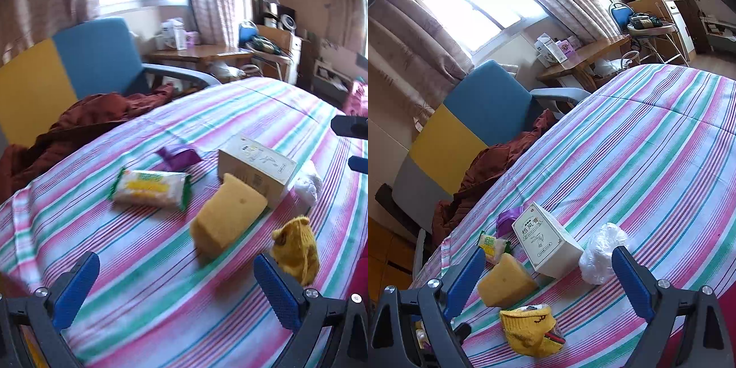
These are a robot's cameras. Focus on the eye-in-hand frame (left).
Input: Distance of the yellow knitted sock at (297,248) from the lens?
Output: ~12.6 cm
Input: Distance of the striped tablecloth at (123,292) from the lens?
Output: ~16.6 cm
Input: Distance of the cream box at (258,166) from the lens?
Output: ~20.7 cm
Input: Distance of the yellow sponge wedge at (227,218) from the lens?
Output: ~16.6 cm
